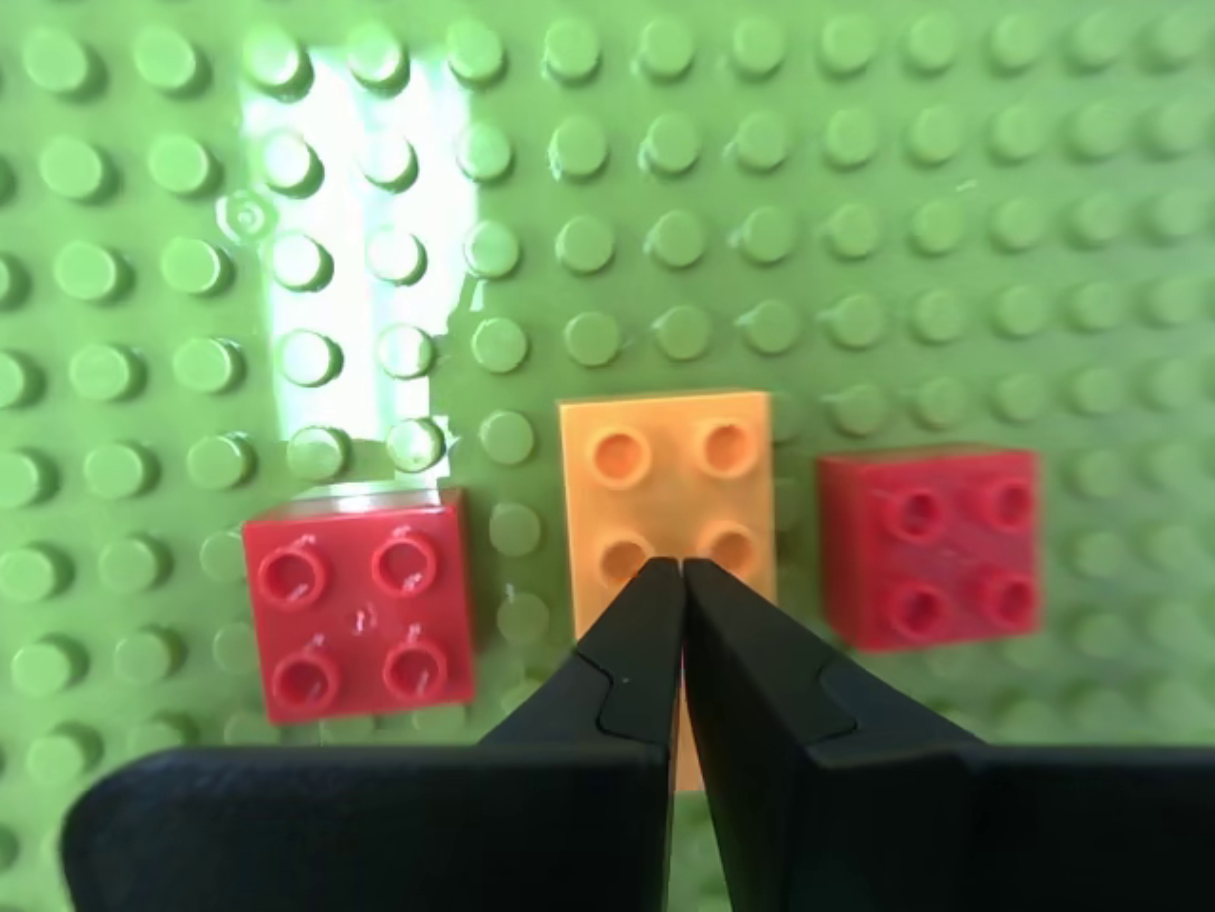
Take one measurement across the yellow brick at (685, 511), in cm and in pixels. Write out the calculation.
True size ≈ 3.3 cm
Opposite edges: (565, 520), (774, 505)
Size in pixels = √((774 − 565)² + (520 − 505)²) = 210 px
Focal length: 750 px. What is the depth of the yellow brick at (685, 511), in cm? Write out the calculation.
Distance from the camera = focal length × true size ÷ size in pixels = 750 × 3.3 ÷ 210 = 11.8 cm
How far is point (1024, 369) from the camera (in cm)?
14.3
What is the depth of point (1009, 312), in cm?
13.9
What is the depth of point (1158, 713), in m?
0.157
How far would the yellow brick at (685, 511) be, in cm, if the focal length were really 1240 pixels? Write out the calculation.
Distance from the camera = focal length × true size ÷ size in pixels = 1240 × 3.3 ÷ 210 = 19.5 cm
